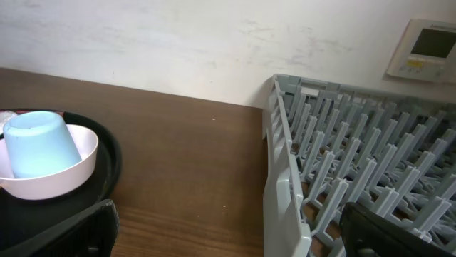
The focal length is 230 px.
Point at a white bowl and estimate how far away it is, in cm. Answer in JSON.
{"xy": [46, 186], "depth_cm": 26.2}
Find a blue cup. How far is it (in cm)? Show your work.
Location: (43, 153)
Edge pixels: (33, 111), (48, 174)
Size in pixels = sqrt((48 - 33)**2 + (174 - 111)**2) = 65 px
Real size ~ 7.7 cm
Depth = focal length * real size / size in pixels = 230 * 7.7 / 65 = 27.2 cm
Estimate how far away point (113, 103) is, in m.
0.535
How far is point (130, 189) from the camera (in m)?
0.322
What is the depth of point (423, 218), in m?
0.261
